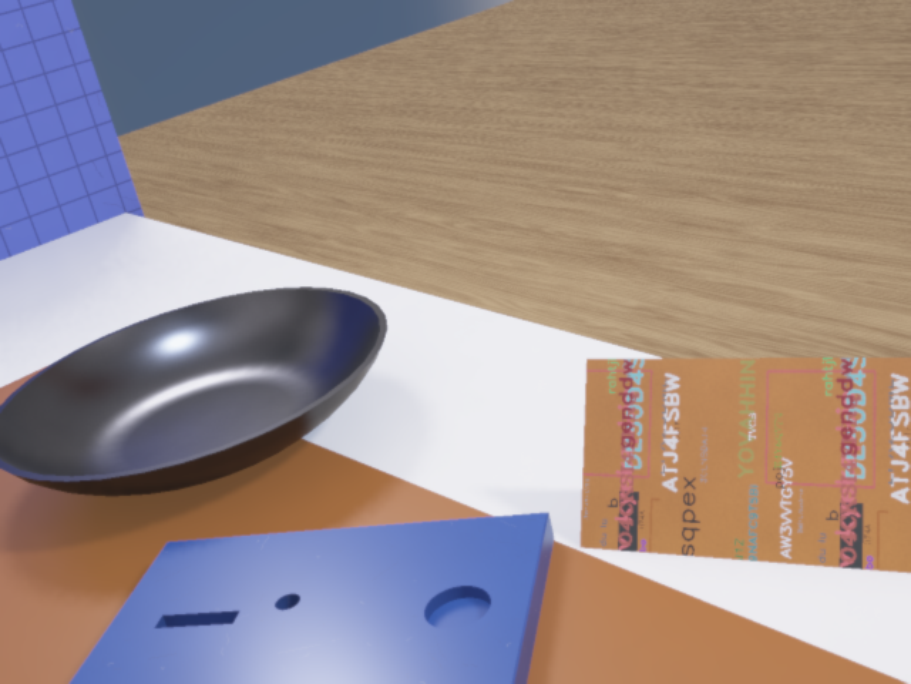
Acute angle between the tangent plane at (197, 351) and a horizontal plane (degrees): 36
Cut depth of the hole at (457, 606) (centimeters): 0.4
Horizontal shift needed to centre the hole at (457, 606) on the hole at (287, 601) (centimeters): 5.1
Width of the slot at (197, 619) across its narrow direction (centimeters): 0.6
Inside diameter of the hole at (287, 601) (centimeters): 0.7
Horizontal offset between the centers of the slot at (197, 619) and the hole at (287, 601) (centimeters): 2.6
